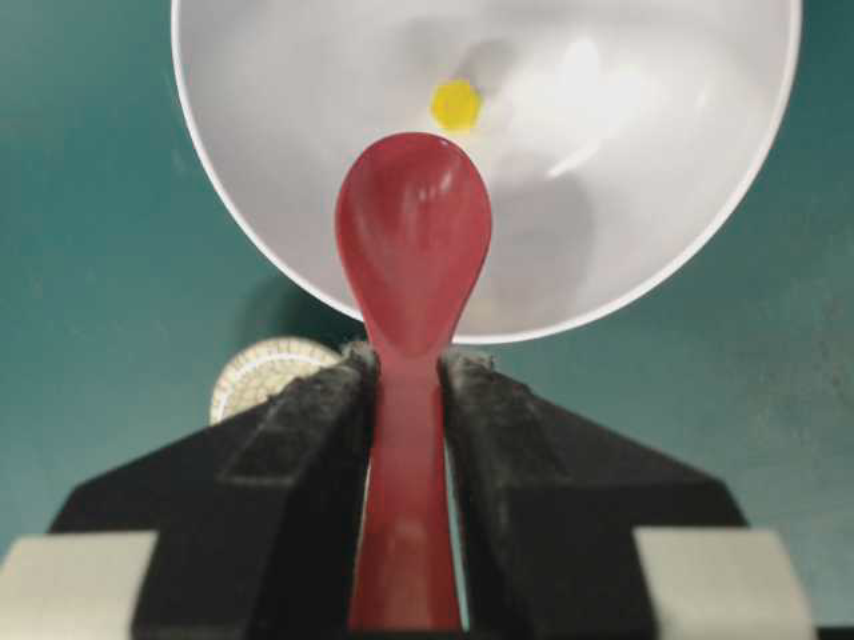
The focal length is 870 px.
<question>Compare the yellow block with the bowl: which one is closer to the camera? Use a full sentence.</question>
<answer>In the depth comparison of the yellow block and the bowl, the closer one is the bowl.</answer>
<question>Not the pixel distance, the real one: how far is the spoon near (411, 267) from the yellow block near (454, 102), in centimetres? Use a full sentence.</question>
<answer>The 3D distance between the spoon and the yellow block comes to 9.6 cm.</answer>
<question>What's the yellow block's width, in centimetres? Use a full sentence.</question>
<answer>Measured across, the yellow block comes to 1.4 cm.</answer>
